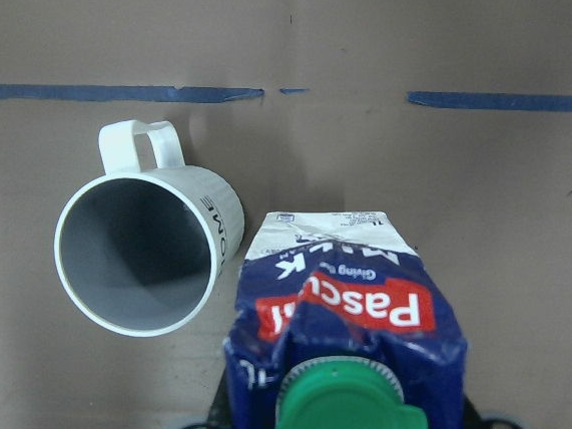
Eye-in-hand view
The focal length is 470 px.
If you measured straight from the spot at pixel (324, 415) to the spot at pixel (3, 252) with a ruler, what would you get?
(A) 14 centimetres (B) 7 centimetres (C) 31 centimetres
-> C
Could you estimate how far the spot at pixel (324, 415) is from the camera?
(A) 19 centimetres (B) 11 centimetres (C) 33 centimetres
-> B
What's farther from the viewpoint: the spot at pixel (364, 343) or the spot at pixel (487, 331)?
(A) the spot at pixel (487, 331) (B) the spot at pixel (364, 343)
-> A
